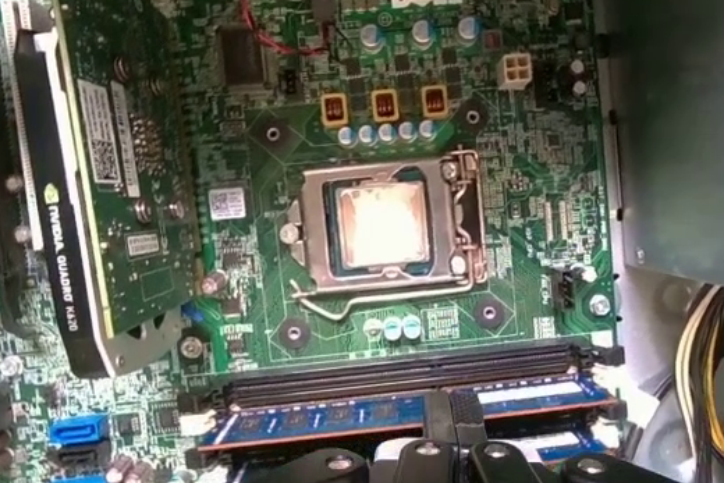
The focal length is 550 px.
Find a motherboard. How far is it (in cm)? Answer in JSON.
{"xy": [327, 134], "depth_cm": 20.5}
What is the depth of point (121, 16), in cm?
16.0
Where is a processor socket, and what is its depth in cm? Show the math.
Location: (398, 224)
Edge pixels: (286, 243), (482, 218)
Size in pixels = √((482 − 286)² + (243 − 218)²) = 198 px
Real size ≈ 7.4 cm
Distance from the camera = focal length × real size / size in pixels = 550 × 7.4 / 198 = 20.6 cm
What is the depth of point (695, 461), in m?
0.222
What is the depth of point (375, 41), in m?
0.196
